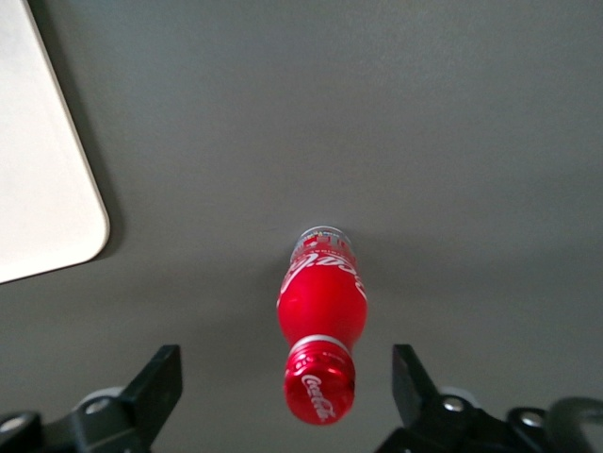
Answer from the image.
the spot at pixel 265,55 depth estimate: 10.6 inches
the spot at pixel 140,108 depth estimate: 11.0 inches
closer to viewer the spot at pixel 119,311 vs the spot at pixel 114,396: The spot at pixel 114,396
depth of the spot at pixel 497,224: 11.4 inches
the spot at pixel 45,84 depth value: 10.8 inches
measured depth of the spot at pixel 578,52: 10.2 inches
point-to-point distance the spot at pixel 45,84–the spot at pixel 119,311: 7.5 inches
